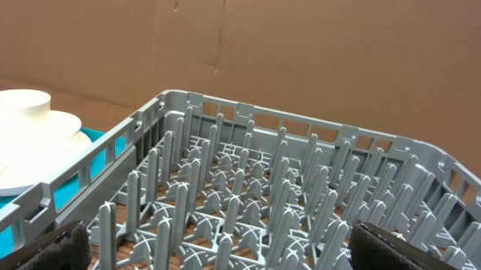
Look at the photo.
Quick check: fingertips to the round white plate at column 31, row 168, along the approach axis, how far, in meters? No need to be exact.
About 0.23 m
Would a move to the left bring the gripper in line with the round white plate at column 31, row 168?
Yes
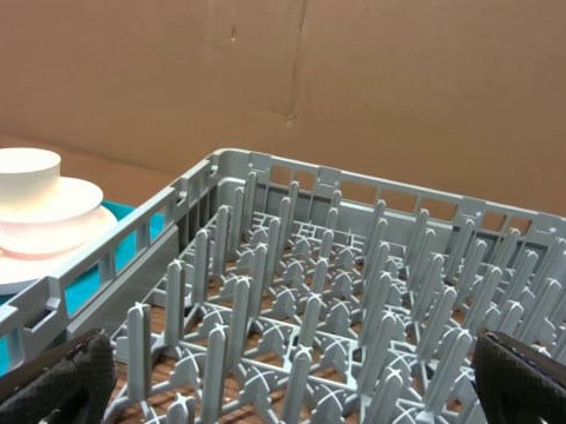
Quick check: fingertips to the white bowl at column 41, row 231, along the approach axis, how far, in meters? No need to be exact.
About 0.26 m
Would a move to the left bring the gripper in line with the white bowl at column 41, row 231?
Yes
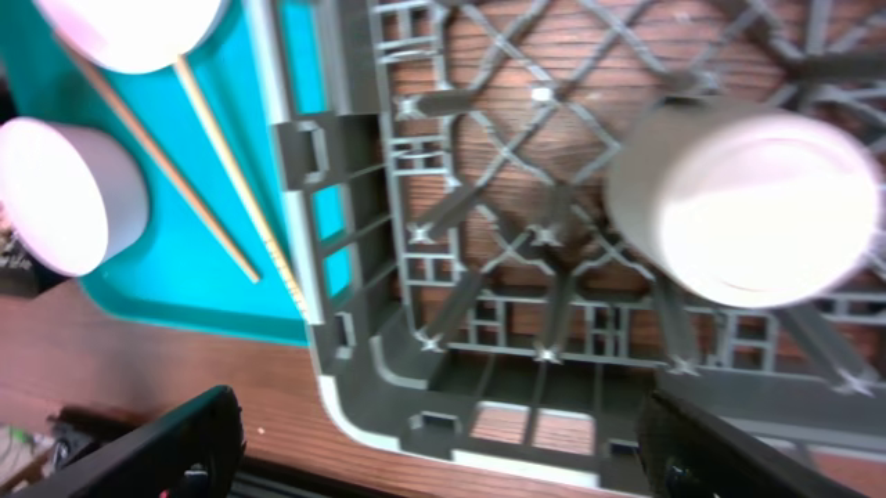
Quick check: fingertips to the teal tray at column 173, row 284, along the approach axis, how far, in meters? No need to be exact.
About 0.27 m
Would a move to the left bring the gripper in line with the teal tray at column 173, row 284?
Yes
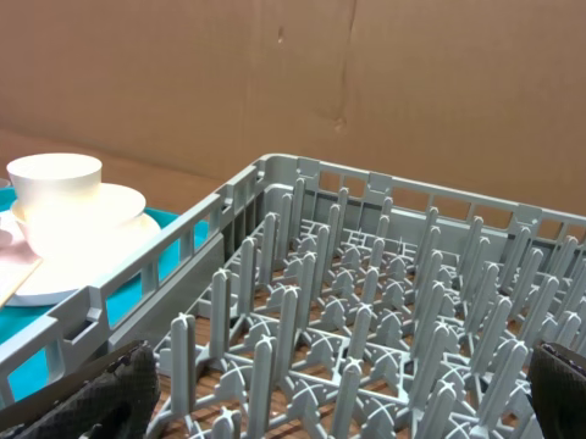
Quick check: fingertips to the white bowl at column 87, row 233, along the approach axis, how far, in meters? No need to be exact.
About 0.26 m
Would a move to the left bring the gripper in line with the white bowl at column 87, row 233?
Yes
